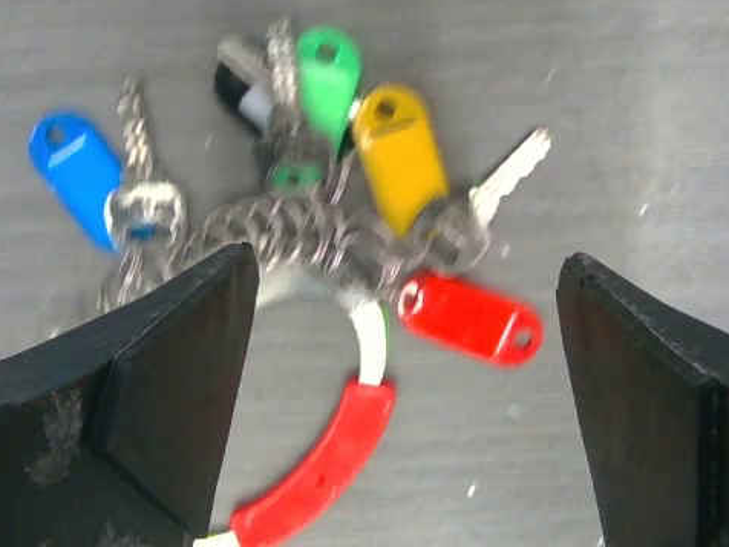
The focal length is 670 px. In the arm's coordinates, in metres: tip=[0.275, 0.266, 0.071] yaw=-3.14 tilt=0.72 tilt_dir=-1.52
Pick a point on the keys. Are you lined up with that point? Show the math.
Keys: pixel (359, 141)
Going straight down, the gripper lands at: (415, 216)
Error right in the image ≈ -0.016 m
Error up in the image ≈ 0.024 m
Image right, in the arm's axes = (cos(yaw), sin(yaw)) = (cos(-3.14), sin(-3.14)) = (-1.000, -0.002)
Image up, in the arm's axes = (-sin(yaw), cos(yaw)) = (0.002, -1.000)
Move = error right × image right + error up × image up = -0.016 × (-1.000, -0.002) + 0.024 × (0.002, -1.000) = (0.016, -0.024) m
Goal = tip + move = (0.275, 0.266) + (0.016, -0.024) = (0.291, 0.242) m
Length of the move = √(0.016² + (-0.024)²) = 0.029 m
Lined up (within 0.02 m)? 0.029 ≥ 0.02, so no
